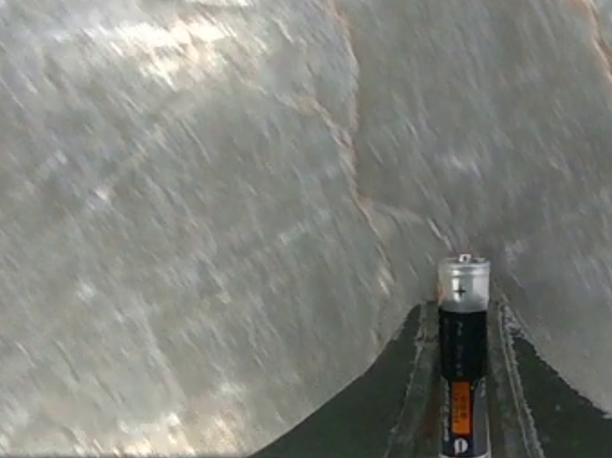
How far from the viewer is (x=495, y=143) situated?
14.9 centimetres

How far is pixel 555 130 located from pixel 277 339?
0.068 meters

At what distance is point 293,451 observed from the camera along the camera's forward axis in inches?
3.21

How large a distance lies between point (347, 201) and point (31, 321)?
0.062 meters

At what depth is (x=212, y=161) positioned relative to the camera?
152mm

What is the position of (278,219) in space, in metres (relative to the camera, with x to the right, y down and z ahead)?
(-0.004, -0.002, 0.152)

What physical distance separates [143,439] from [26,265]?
39 mm

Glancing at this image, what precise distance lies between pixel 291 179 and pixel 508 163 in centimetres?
4.2

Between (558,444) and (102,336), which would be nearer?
(558,444)

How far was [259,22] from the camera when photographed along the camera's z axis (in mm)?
149

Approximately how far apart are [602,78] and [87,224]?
0.102 meters

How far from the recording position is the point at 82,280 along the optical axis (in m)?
0.155

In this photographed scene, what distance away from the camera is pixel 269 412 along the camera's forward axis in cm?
15.7

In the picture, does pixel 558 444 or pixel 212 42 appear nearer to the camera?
pixel 558 444

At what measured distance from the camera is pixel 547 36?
147 mm

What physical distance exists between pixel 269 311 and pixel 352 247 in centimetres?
2.0

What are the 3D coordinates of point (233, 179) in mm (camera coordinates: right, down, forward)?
(-13, -9, 152)

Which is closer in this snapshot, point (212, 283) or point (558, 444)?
point (558, 444)

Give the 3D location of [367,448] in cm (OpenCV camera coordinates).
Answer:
(0.7, 2.3, 8.1)

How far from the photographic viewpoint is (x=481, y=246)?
0.151 metres

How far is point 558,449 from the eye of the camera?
76 millimetres
